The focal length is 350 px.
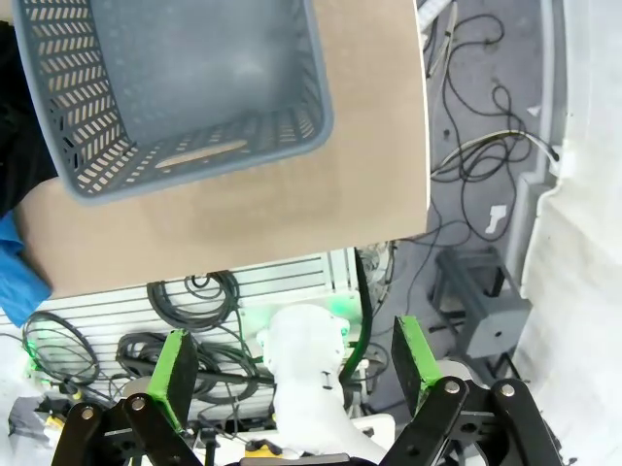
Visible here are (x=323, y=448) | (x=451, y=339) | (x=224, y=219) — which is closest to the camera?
(x=224, y=219)

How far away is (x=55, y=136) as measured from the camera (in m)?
0.220

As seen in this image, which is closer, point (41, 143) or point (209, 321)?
point (41, 143)

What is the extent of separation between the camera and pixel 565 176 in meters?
1.191

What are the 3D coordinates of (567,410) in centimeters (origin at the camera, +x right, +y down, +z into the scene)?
(120.4, 78.9, 120.9)

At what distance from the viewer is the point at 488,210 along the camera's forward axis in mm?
1451

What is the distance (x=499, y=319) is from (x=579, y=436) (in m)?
0.785

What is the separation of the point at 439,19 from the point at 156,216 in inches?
46.09

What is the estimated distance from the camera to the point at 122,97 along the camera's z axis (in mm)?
313

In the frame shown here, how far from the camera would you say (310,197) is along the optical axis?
39.7 centimetres

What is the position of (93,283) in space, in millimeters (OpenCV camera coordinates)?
(-315, 60, 443)

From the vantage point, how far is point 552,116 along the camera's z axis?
46.76 inches

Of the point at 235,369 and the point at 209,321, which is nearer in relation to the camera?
the point at 209,321

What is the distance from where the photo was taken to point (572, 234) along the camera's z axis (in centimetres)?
117.4

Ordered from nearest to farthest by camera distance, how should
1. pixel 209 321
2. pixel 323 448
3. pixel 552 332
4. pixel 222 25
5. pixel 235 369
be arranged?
pixel 222 25
pixel 323 448
pixel 209 321
pixel 235 369
pixel 552 332

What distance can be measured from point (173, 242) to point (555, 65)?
4.989 feet

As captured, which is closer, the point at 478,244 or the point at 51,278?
the point at 51,278

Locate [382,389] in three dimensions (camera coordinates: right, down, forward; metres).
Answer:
(0.420, 0.869, 1.938)

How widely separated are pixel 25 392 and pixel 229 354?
62.6cm

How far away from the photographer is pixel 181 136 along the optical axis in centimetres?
34.2

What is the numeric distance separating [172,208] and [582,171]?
1.438m

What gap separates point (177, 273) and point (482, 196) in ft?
4.469

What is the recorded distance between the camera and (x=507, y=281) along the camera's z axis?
1.459m
